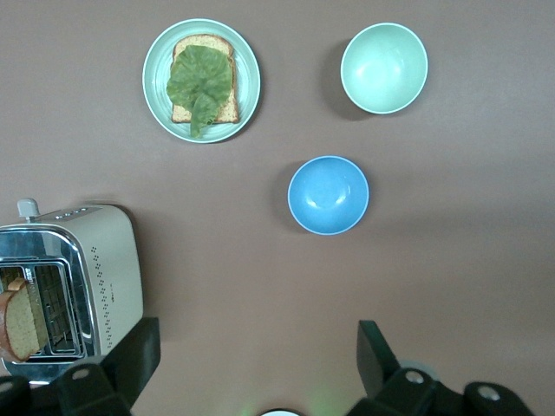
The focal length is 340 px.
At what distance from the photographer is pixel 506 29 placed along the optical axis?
55.6 centimetres

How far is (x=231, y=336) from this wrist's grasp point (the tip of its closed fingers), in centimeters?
55.8

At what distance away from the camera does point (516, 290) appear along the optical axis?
0.645m

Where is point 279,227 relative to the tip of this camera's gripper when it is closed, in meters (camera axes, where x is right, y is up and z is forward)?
(0.009, 0.033, 0.470)

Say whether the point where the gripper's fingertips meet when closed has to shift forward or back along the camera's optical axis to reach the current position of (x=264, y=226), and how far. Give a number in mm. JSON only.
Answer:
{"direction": "forward", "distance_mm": 470}

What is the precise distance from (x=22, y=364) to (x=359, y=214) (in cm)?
57.6

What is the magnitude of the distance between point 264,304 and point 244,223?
169 millimetres

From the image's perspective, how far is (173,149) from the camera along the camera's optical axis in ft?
1.998

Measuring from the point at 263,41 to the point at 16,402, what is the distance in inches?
23.14

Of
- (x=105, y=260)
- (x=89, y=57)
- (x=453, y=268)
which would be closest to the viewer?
(x=105, y=260)

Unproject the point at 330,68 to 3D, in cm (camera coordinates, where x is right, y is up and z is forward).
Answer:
(8.7, 24.7, 57.5)

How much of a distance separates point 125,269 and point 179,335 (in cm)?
19.5

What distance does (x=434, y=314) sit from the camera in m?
0.659

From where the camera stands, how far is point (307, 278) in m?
0.652

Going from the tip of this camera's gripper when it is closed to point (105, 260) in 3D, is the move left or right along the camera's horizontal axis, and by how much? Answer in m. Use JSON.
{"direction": "left", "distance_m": 0.262}

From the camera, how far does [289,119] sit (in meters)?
0.594

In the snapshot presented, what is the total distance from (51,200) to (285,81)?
49.1 cm

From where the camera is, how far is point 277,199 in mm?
624

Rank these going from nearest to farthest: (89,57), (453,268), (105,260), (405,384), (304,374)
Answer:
(405,384)
(105,260)
(89,57)
(453,268)
(304,374)

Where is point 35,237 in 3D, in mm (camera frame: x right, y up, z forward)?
(-340, -35, 463)

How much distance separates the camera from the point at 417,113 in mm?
587

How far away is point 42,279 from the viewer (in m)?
0.496

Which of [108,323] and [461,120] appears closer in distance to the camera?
[108,323]

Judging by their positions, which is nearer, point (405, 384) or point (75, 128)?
point (405, 384)

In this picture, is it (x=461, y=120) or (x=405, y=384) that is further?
(x=461, y=120)

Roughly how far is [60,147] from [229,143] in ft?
1.026

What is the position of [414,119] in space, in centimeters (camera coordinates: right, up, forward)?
(23.7, 16.3, 58.8)
